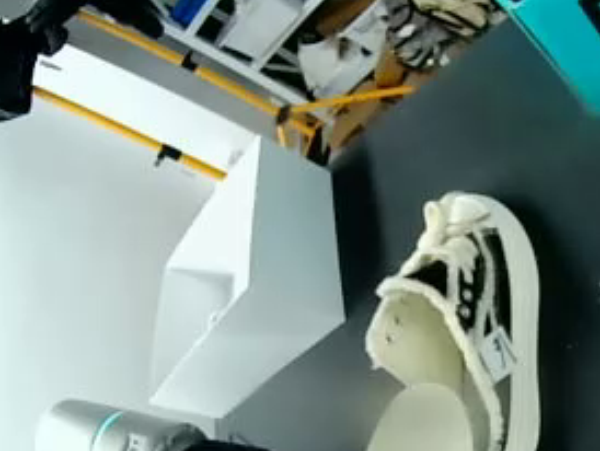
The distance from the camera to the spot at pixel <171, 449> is 0.3 m.
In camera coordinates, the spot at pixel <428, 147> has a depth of 0.6 m.
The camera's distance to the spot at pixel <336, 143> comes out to 2.4 m.
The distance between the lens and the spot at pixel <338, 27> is 2.4 m.
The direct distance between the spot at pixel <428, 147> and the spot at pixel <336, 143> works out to 1.9 m.
